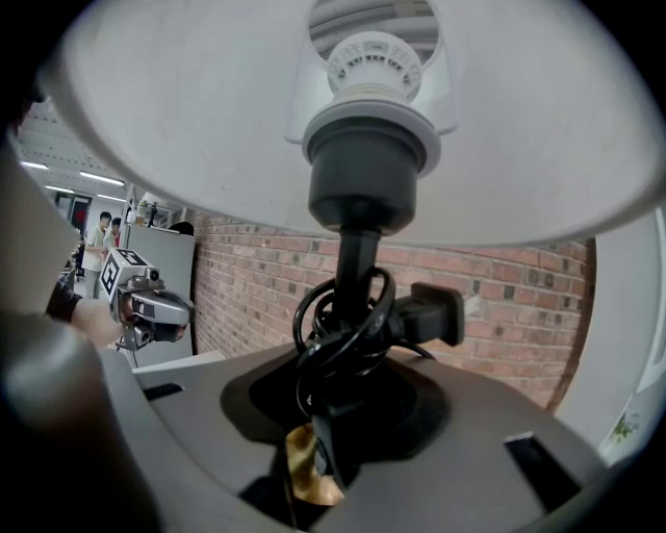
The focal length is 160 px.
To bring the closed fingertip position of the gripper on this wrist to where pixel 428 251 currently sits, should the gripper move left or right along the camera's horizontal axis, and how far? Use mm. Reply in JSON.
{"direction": "right", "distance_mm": 276}

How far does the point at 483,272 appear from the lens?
0.35 m

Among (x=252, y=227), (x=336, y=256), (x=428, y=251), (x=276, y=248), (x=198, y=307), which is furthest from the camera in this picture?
(x=198, y=307)

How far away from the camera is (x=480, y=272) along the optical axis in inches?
14.12

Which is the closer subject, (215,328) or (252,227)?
(252,227)

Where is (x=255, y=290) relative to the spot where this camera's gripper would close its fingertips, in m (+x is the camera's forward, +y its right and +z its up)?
(0.605, -0.388, -0.061)

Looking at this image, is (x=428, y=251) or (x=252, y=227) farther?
(x=252, y=227)

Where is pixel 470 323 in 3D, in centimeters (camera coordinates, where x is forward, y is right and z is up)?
(36.1, 38.9, -16.1)

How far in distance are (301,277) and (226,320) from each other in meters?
0.65

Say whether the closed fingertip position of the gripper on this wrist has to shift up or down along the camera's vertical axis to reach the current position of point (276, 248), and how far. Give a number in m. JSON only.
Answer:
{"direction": "up", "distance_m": 0.138}

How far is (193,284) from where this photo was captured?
3.578ft

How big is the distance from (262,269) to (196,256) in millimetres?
939

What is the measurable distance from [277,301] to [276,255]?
199 mm

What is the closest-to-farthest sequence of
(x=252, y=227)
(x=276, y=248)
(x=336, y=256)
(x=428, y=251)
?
(x=428, y=251) < (x=336, y=256) < (x=276, y=248) < (x=252, y=227)

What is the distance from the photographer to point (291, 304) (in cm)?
61.5

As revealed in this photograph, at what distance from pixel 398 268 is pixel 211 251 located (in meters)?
1.18

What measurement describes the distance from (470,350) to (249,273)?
0.95 m

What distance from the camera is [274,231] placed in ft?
2.22

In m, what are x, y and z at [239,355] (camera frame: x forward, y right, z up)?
(0.762, -0.563, -0.512)

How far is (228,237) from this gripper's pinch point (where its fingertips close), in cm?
101.8

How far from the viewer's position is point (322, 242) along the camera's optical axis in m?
0.57

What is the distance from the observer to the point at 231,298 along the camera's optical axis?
801 millimetres

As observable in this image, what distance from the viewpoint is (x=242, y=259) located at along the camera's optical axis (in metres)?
0.77

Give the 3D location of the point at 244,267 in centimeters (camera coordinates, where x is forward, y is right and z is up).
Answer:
(75.8, -48.7, 0.3)

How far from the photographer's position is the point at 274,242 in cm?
67.2
